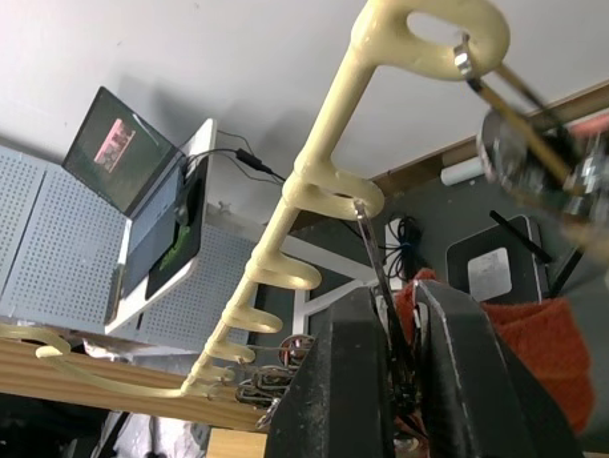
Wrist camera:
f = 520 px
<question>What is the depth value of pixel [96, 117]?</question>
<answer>Around 1319 millimeters.</answer>
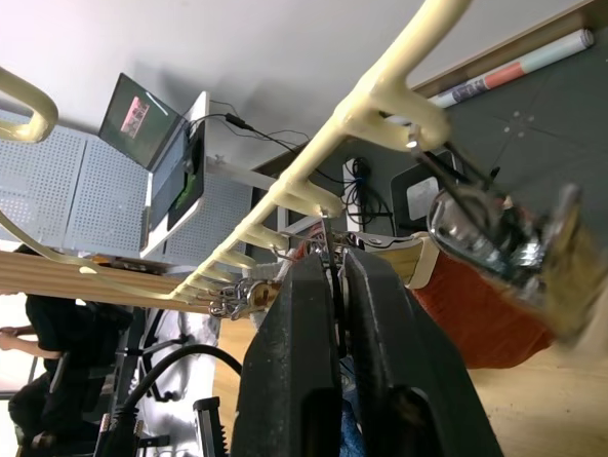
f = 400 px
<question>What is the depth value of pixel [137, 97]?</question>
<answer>Around 1257 millimeters.</answer>
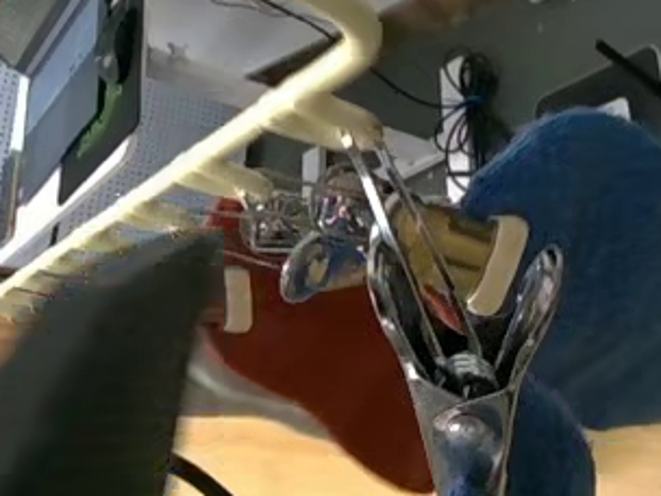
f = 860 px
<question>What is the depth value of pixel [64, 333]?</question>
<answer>Around 83 millimeters.</answer>
